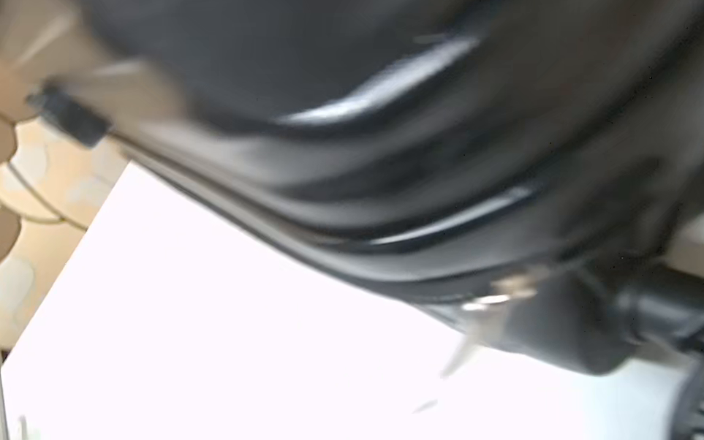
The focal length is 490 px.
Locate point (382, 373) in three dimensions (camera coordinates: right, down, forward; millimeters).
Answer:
(12, 62, 217)

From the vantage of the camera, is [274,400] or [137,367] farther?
[137,367]

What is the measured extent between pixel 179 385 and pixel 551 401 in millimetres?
233

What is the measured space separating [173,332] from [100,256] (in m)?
0.221

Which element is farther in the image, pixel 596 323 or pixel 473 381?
pixel 473 381

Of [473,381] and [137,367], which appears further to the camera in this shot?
[137,367]

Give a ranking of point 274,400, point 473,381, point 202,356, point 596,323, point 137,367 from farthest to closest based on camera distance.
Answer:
point 137,367
point 202,356
point 274,400
point 473,381
point 596,323

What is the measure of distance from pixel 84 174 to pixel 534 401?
69.5cm

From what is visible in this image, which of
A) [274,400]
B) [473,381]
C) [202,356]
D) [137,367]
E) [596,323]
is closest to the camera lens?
[596,323]

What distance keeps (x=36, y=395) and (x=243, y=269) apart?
29.9 centimetres

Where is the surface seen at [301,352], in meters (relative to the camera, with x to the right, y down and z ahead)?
(-0.027, 0.064, 0.256)

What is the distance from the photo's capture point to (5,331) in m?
0.655

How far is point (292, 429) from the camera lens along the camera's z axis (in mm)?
235

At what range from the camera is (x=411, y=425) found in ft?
0.644

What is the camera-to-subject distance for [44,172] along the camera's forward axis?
2.141 ft

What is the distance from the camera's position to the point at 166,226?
0.441 meters

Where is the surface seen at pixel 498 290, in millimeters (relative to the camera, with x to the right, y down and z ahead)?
(31, 14, 111)

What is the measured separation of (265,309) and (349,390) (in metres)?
0.087

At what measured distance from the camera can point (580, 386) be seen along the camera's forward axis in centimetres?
16.5

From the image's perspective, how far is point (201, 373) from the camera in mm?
305

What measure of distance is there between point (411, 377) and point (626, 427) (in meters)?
0.078

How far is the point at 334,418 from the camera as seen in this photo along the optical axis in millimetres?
222

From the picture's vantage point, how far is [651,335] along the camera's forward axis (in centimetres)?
14.0
